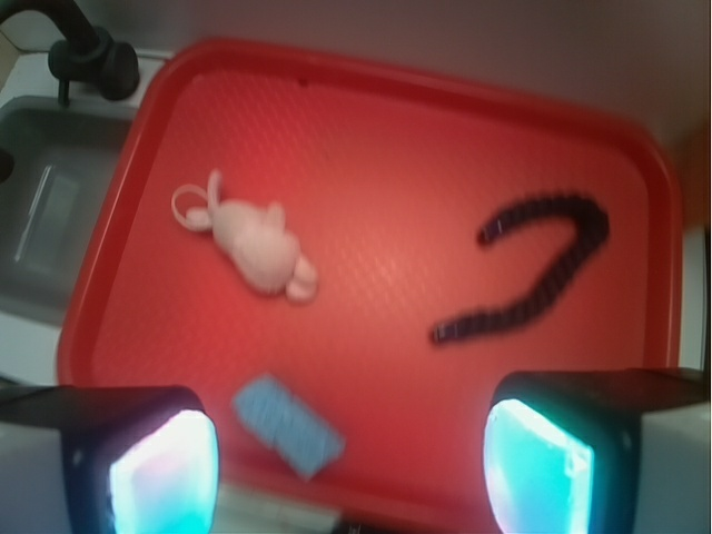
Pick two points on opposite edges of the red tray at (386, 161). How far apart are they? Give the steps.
Physical size ≈ 31.2 cm
Edges: (327, 504), (441, 77)
Size in pixels = √((441 - 327)² + (504 - 77)²) = 442 px
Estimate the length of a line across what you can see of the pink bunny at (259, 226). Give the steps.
Physical size ≈ 4.5 cm
Edges: (232, 258), (279, 205)
Size in pixels = √((279 - 232)² + (258 - 205)²) = 71 px
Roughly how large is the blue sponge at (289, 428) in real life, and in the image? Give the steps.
Physical size ≈ 6.9 cm
Edges: (243, 389), (329, 462)
Size in pixels = √((329 - 243)² + (462 - 389)²) = 113 px
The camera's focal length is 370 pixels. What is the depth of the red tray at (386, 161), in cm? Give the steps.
Depth = focal length · physical size / size in pixels = 370 · 31.2 / 442 = 26.1 cm
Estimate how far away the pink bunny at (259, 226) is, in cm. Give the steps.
Depth = focal length · physical size / size in pixels = 370 · 4.5 / 71 = 23.5 cm
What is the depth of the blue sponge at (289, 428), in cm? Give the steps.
Depth = focal length · physical size / size in pixels = 370 · 6.9 / 113 = 22.6 cm
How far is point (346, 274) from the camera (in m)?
0.260
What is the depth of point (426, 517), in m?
0.221
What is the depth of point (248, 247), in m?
0.228
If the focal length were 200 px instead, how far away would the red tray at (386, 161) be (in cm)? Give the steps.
Depth = focal length · physical size / size in pixels = 200 · 31.2 / 442 = 14.1 cm
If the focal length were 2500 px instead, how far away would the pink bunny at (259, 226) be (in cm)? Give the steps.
Depth = focal length · physical size / size in pixels = 2500 · 4.5 / 71 = 158.5 cm
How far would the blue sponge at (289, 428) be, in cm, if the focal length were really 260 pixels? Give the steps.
Depth = focal length · physical size / size in pixels = 260 · 6.9 / 113 = 15.9 cm
